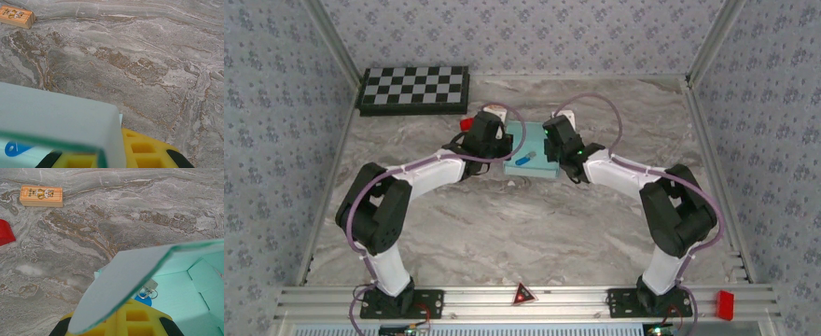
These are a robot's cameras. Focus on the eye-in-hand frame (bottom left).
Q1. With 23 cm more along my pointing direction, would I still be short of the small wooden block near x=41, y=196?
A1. Nope

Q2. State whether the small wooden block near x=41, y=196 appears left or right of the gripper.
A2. left

